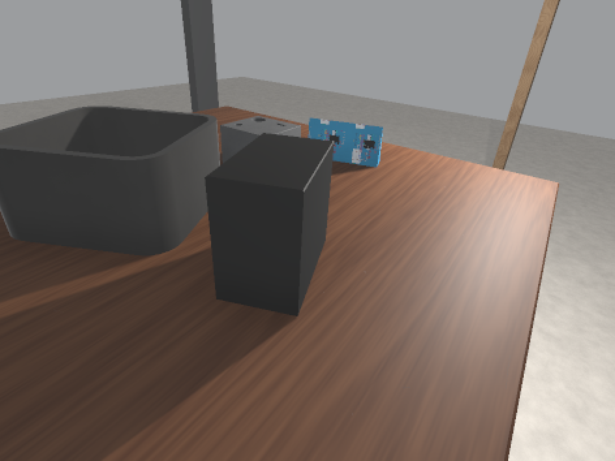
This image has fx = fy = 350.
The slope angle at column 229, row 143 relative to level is 90°.
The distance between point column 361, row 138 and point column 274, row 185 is 333 millimeters.
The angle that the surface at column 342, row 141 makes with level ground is 90°.
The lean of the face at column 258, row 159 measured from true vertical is 90°.
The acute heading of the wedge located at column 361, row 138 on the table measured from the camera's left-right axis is 18°.
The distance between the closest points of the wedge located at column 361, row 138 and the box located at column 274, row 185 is 224 millimeters.
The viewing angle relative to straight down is 59°.
